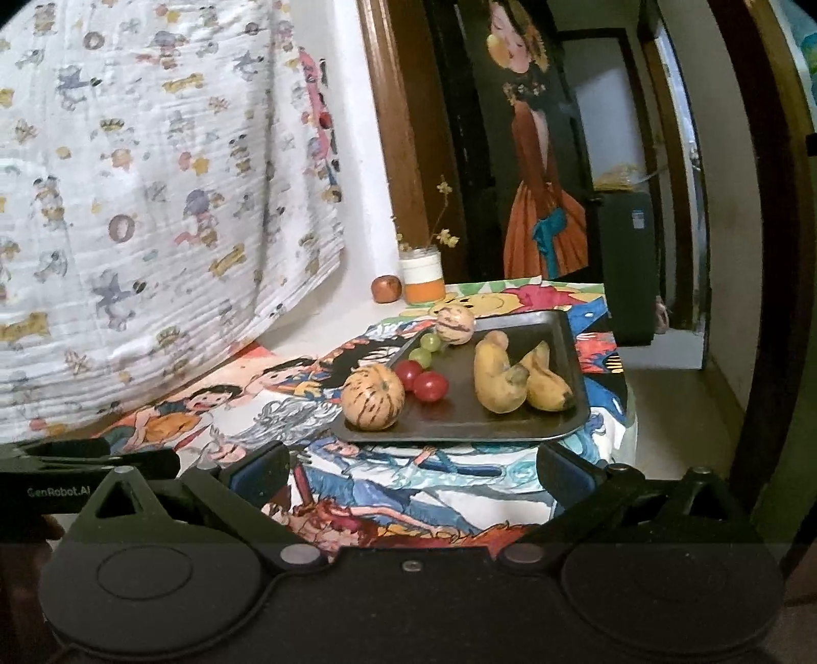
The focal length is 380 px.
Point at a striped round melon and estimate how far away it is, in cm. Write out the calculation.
Pixel: (373, 395)
Edges: (357, 427), (387, 367)
Apparent span = √((387 - 357)² + (427 - 367)²) = 67 px
Actual span ≈ 5.4 cm
Distance from the camera = focal length × actual span / apparent span = 380 × 5.4 / 67 = 30.6 cm
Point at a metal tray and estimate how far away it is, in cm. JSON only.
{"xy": [458, 418], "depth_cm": 31.2}
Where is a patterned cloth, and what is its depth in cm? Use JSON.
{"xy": [168, 185], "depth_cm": 38.7}
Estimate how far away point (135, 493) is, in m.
0.063
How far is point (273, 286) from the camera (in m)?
0.590
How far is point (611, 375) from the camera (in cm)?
32.6
